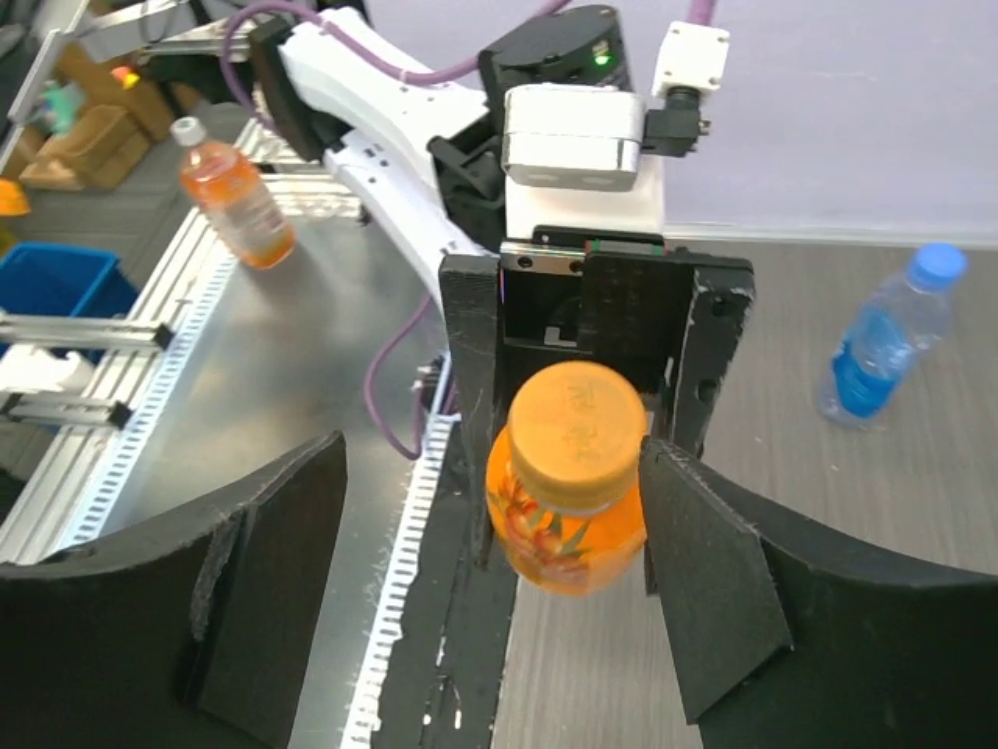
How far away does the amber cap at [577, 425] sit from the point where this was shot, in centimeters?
16.9 centimeters
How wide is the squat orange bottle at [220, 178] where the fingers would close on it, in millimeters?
82 millimeters
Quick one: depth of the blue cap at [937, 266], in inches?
17.0 inches
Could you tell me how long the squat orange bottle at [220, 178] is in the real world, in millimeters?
201 millimeters
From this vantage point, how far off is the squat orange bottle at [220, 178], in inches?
28.1 inches
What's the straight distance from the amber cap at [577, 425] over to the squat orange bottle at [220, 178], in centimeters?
69.3 centimeters
